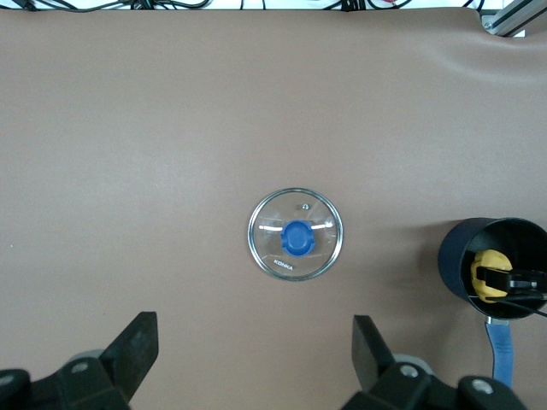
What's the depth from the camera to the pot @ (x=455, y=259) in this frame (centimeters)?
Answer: 55.6 centimeters
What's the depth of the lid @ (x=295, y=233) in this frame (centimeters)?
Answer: 56.2 centimeters
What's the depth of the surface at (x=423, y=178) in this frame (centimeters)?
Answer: 61.8 centimeters
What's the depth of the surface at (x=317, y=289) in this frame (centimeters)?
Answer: 62.0 centimeters
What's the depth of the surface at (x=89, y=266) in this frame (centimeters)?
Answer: 60.7 centimeters
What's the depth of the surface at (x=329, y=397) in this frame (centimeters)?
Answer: 62.8 centimeters
